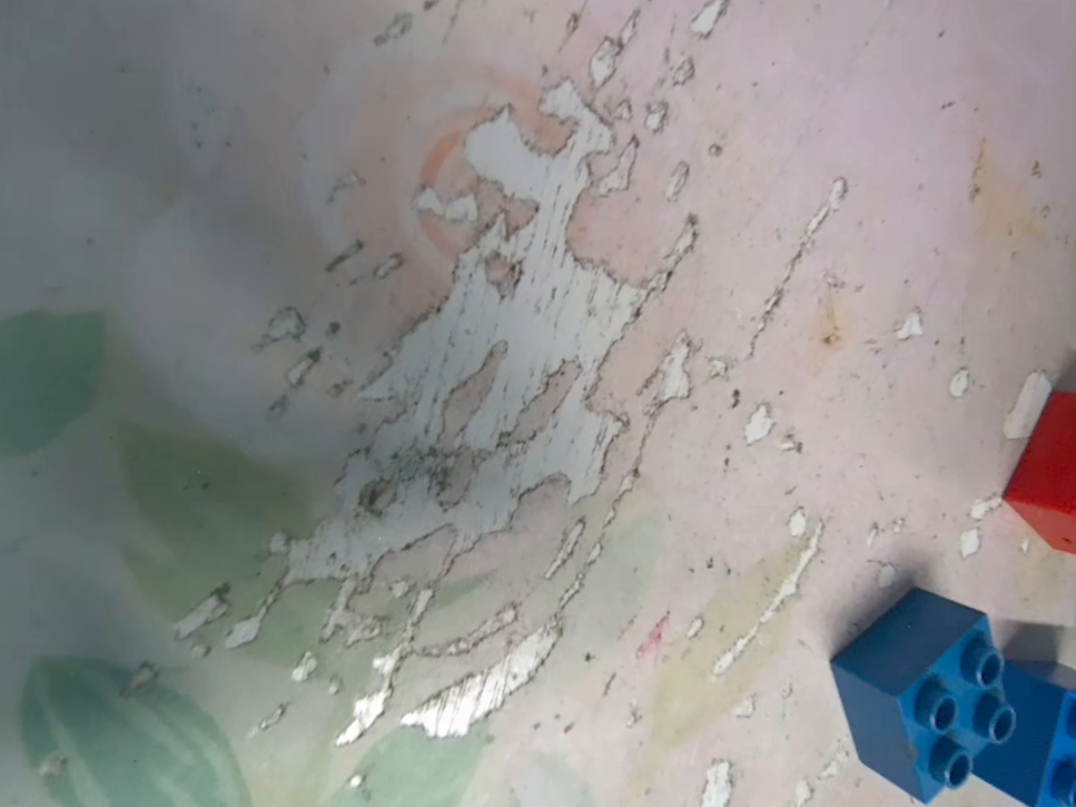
From the image, the width of the blue brick at pixel (916, 675) is estimated at 1.6 inches.
From the viewpoint of this photo, the blue brick at pixel (916, 675) is 6.5 inches away.
